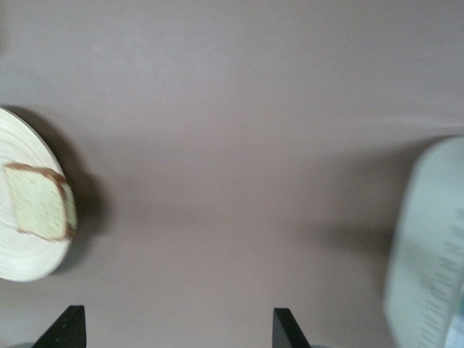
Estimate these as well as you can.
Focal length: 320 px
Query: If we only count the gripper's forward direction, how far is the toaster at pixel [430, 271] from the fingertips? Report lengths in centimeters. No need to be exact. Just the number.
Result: 11
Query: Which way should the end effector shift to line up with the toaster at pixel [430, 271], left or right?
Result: right
